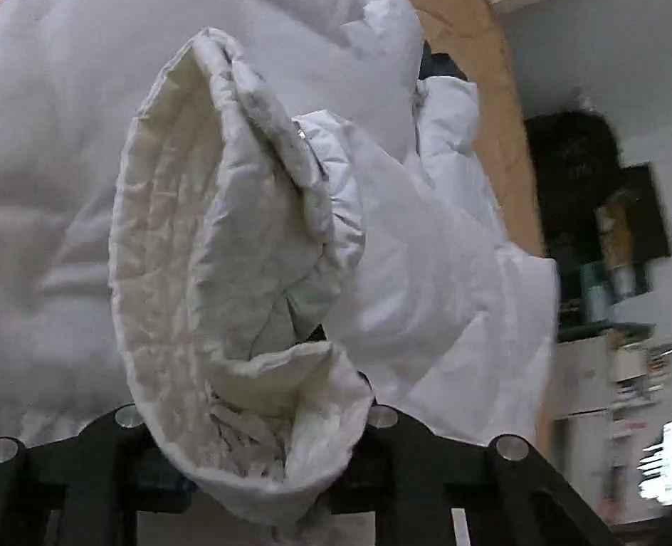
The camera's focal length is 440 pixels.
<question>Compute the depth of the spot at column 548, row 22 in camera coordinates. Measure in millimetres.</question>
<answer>It's about 1398 mm away.</answer>
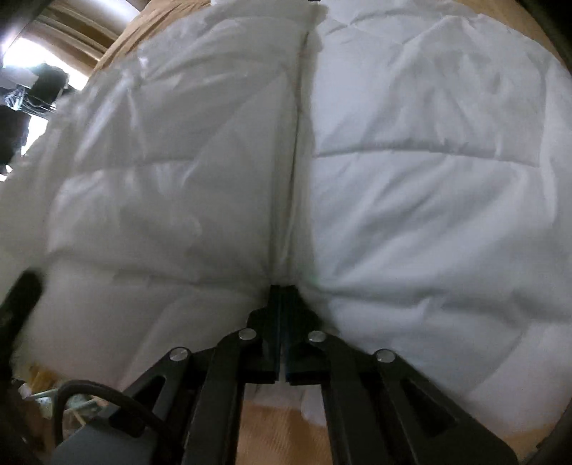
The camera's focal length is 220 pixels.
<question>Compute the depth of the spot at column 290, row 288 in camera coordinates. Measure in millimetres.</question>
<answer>It's about 111 mm away.</answer>
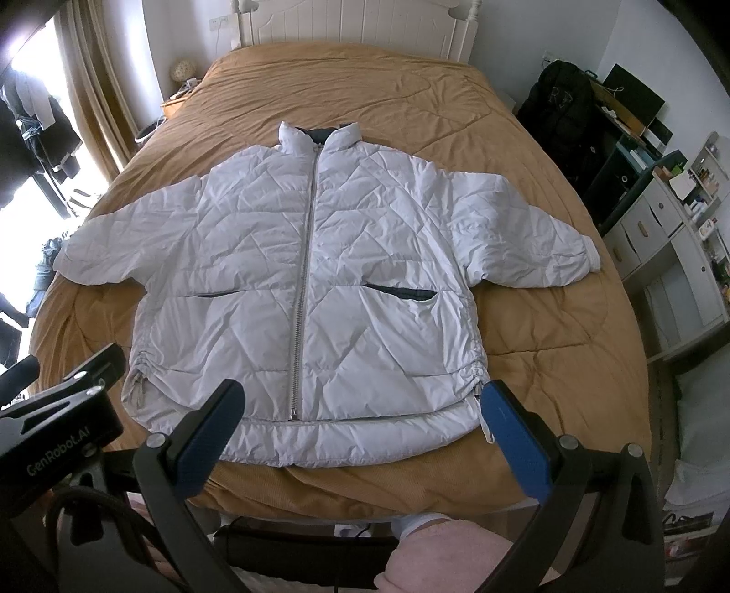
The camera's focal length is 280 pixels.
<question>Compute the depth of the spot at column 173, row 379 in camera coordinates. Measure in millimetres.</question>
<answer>It's about 313 mm away.</answer>
